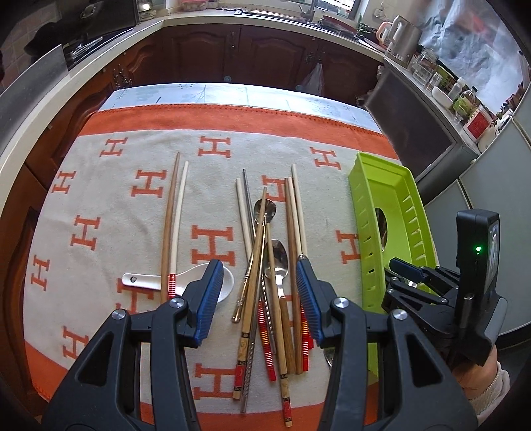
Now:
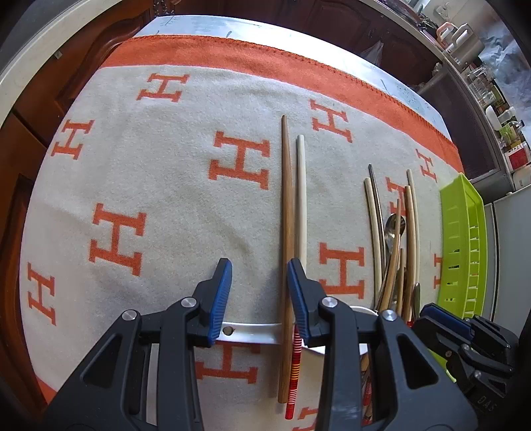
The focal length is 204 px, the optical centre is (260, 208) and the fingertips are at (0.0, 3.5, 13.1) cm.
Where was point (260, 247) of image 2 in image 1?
[153, 229]
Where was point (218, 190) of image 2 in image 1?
[135, 201]
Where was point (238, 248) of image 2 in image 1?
[142, 230]
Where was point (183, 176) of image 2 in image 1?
[119, 196]
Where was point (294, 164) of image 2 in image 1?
[180, 181]
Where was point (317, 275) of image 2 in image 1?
[189, 246]
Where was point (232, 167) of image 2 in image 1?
[143, 188]
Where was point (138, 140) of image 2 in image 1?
[98, 180]
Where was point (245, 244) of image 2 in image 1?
[145, 228]
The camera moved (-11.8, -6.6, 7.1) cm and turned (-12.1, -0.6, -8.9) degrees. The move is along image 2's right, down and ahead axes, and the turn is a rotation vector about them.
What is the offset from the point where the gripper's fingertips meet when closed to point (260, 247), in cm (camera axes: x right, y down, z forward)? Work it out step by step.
In image 1: (153, 229)
Lens distortion: too large to triangulate
Depth ≈ 13.9 cm
Right of the camera = (x - centre x) * depth / focal length = (260 - 260) * 13.9 / 204 = 0.0 cm
Down from the camera = (y - centre y) * depth / focal length = (247 - 208) * 13.9 / 204 = 2.7 cm
From the fingertips = (right, down, depth) - fingertips = (0.0, 2.7, 13.9) - (0.0, 3.5, 13.1) = (0.0, -0.8, 0.8) cm
Is that point where the fingertips would close? maybe
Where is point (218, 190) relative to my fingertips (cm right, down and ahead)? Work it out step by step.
In image 1: (135, 201)
Lens distortion: too large to triangulate
Depth ≈ 14.4 cm
Right of the camera = (x - centre x) * depth / focal length = (218 - 260) * 14.4 / 204 = -3.0 cm
Down from the camera = (y - centre y) * depth / focal length = (190 - 208) * 14.4 / 204 = -1.3 cm
From the fingertips = (right, down, depth) - fingertips = (-3.0, -1.3, 14.4) - (0.0, 3.5, 13.1) = (-3.0, -4.8, 1.3) cm
Is that point where the fingertips would close? no
